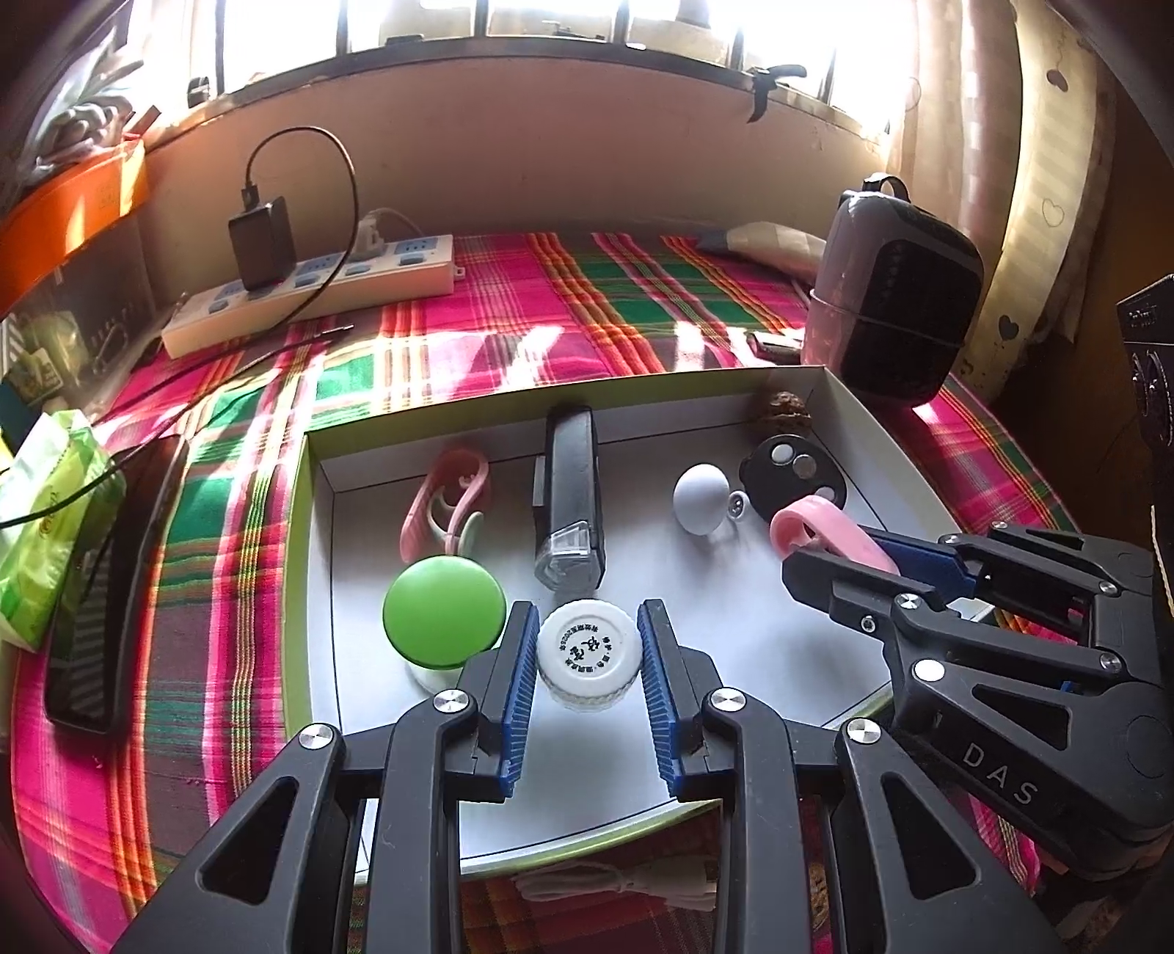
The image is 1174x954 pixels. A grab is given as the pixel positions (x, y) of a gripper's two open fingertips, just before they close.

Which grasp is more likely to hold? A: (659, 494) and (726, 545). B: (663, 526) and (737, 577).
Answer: A

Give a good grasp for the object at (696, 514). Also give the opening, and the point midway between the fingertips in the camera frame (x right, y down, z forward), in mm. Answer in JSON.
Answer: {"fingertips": [[649, 569], [726, 473]], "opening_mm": 64, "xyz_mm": [41, 7, 173]}

